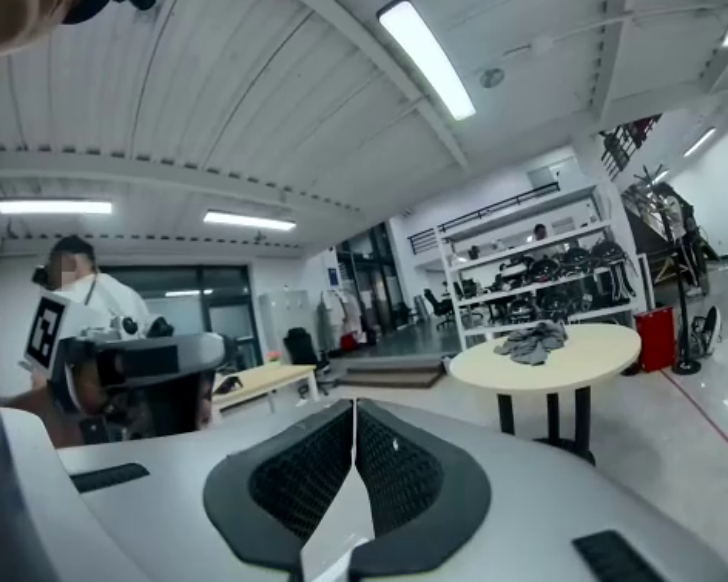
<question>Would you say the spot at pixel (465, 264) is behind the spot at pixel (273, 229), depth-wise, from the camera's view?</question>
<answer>No.</answer>
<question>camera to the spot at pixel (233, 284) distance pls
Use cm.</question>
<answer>421 centimetres.</answer>
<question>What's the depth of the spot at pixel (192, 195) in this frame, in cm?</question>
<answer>231 centimetres.</answer>
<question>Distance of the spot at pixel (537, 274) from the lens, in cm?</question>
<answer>219 centimetres.</answer>
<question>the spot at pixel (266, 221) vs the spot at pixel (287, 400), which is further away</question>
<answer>The spot at pixel (287, 400).</answer>
